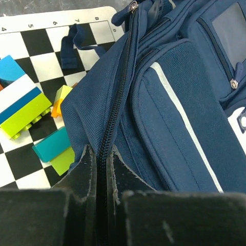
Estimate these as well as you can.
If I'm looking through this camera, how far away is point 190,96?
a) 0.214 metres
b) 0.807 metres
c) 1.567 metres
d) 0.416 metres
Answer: a
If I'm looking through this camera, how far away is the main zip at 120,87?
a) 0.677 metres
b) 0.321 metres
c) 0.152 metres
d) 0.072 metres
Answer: c
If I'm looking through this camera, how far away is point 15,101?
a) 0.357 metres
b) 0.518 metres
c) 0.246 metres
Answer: c
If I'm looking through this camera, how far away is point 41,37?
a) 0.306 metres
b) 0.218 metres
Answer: a
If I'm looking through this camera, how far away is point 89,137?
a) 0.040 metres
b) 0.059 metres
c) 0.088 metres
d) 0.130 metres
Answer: d
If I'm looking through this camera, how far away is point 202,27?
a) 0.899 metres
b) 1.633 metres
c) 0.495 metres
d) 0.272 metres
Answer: d
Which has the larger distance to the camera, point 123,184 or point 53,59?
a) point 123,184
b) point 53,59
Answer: b
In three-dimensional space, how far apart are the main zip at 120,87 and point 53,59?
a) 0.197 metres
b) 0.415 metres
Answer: a
